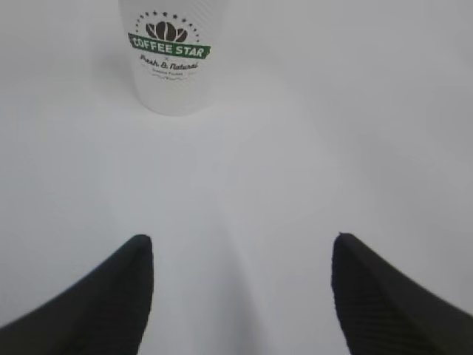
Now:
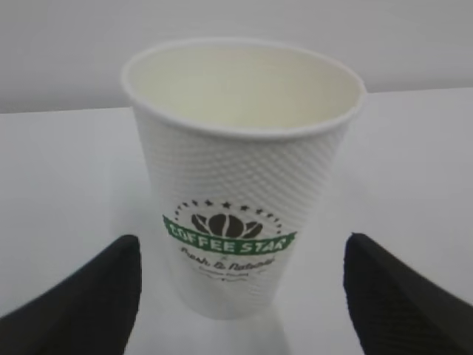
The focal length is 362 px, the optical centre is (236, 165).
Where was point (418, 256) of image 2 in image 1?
[300, 89]
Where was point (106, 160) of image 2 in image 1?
[79, 27]
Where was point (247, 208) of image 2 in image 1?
[177, 16]
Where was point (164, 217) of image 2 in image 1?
[129, 34]
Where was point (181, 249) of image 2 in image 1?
[141, 57]
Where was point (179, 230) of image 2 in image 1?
[139, 40]
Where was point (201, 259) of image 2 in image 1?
[153, 62]
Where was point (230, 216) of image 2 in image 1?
[167, 23]
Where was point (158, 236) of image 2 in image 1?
[125, 73]
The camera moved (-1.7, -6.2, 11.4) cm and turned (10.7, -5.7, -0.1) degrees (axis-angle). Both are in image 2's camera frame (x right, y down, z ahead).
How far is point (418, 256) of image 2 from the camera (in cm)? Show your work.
Same point in image 1: (300, 89)
Lens distortion: small
Without the rotation = (300, 89) rotated by (-10.7, 5.7, 0.1) degrees = (336, 157)
Parallax in y = 157 - 256 = -99 px
Pixels from centre = 157 - 165 = -8 px
Depth = (focal length × move down - pixels from centre × move ahead) / parallax = (362 × (-6.2) - (-8) × 11.4) / (-99) = (-2244.4 - (-91.2)) / (-99) = -2153.2 / (-99) = 21.7 cm
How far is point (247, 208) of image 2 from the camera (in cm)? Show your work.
Same point in image 1: (177, 16)
Lens distortion: small
Without the rotation = (177, 16) rotated by (-10.7, 5.7, 0.1) degrees = (216, 91)
Parallax in y = 91 - 208 = -117 px
Pixels from centre = 91 - 165 = -74 px
Depth = (focal length × move down - pixels from centre × move ahead) / parallax = (362 × (-6.2) - (-74) × 11.4) / (-117) = (-2244.4 - (-843.6)) / (-117) = -1400.8 / (-117) = 12.0 cm
